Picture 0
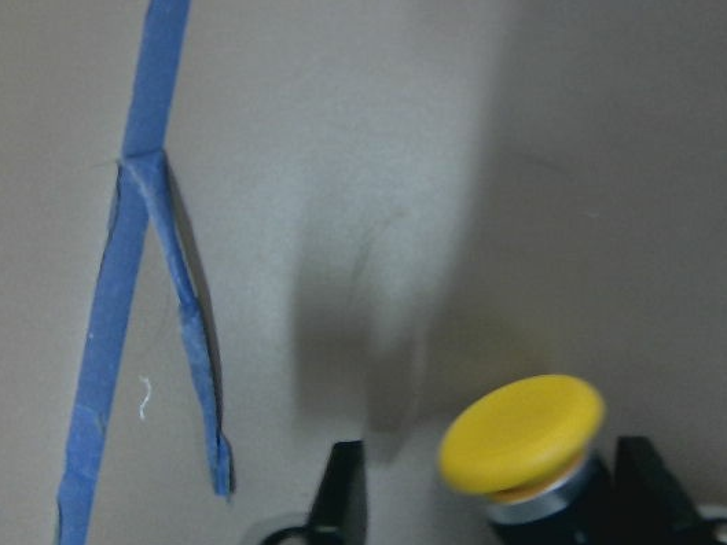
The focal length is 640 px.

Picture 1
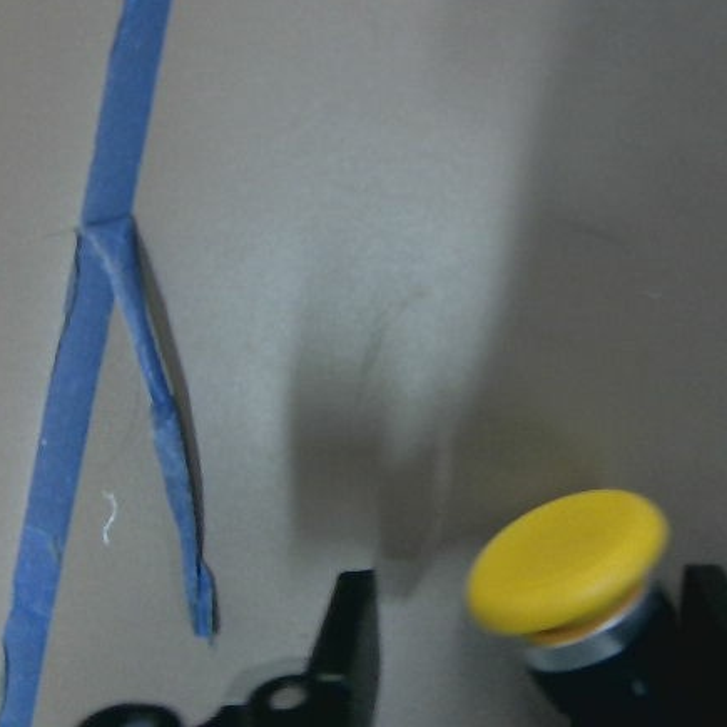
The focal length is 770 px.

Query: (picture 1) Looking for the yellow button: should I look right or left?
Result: right
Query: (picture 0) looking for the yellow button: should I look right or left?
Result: right
